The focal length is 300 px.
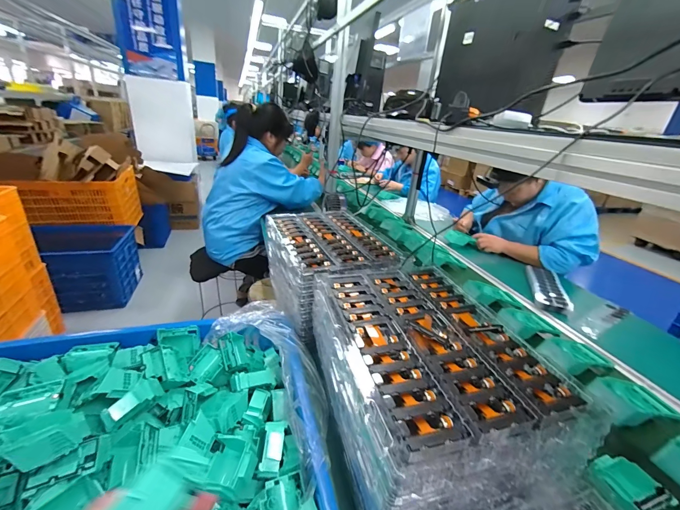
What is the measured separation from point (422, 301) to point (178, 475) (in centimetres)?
41.9

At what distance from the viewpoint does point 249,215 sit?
1.57 metres

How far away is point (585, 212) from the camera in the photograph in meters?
1.22

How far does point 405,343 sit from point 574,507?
26.0cm

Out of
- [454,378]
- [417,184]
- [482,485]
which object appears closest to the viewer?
[482,485]

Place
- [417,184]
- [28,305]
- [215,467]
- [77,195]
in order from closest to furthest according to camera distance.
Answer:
[215,467]
[28,305]
[417,184]
[77,195]

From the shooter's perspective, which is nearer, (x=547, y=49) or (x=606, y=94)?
(x=606, y=94)

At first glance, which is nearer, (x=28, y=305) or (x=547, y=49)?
(x=547, y=49)

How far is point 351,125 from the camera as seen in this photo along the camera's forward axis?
4.250ft

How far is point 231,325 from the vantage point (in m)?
0.67

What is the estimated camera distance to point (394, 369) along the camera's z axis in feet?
1.28

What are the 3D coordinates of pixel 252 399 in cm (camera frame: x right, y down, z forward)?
(-16.2, 26.9, 55.4)

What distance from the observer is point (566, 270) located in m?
1.19

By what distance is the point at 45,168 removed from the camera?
6.160ft

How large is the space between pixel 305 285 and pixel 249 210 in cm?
106.7

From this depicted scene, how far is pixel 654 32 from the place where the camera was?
1.573ft

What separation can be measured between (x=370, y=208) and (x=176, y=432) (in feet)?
4.41

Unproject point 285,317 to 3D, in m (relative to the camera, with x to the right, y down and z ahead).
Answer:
(-0.126, 0.144, 0.687)

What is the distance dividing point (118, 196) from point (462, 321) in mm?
2422

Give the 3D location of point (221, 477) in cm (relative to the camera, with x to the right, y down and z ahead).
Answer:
(-17.4, 32.6, 43.8)

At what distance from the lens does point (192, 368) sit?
0.62 m

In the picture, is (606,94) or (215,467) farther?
(606,94)

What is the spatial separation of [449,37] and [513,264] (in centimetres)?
91.2
